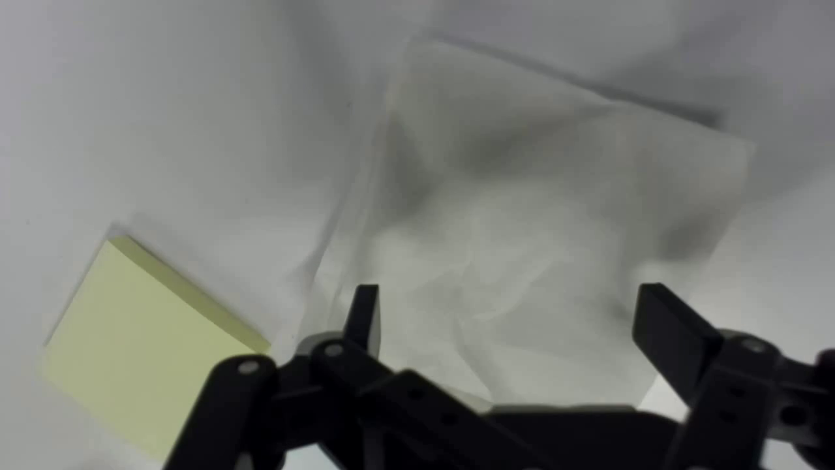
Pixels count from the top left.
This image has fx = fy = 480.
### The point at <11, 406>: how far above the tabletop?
Around 0.000 m.

